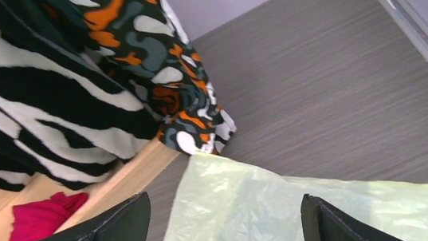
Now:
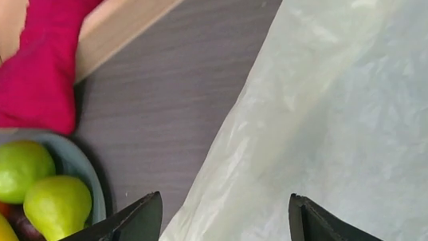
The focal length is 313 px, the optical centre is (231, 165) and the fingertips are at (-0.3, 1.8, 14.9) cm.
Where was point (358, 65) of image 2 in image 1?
[226, 222]
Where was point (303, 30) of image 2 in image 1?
[189, 210]
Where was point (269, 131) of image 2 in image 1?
out of view
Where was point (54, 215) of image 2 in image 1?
out of view
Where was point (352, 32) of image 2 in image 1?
[217, 205]
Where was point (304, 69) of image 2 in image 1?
[194, 232]
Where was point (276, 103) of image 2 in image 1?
out of view
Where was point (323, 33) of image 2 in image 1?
[202, 209]
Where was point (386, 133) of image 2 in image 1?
out of view
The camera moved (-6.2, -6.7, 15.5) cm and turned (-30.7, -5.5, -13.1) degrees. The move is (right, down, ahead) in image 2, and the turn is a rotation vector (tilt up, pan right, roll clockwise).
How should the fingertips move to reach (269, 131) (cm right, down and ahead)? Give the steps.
Same point in image 1: out of view, so can't triangulate
Depth by eye ≈ 25.1 cm
Right of the camera = (x − centre x) × depth / focal length = (269 − 231) × 25.1 / 313 = 3.0 cm
Down from the camera = (y − centre y) × depth / focal length = (131 − 165) × 25.1 / 313 = -2.7 cm
Offset = (right, down, depth) − fingertips = (3.0, -2.7, 25.1) − (-0.3, 1.8, 14.9) = (3.3, -4.5, 10.2) cm
If I closed now, would that point be between the fingertips? no
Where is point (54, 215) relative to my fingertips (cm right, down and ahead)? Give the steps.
Same point in image 1: out of view, so can't triangulate
Depth by eye ≈ 33.3 cm
Right of the camera ≈ -19.0 cm
Down from the camera ≈ 5.4 cm
Offset = (right, down, depth) − fingertips = (-19.0, 5.4, 33.3) − (-0.3, 1.8, 14.9) = (-18.7, 3.6, 18.4) cm
If I closed now, would that point be between the fingertips? no
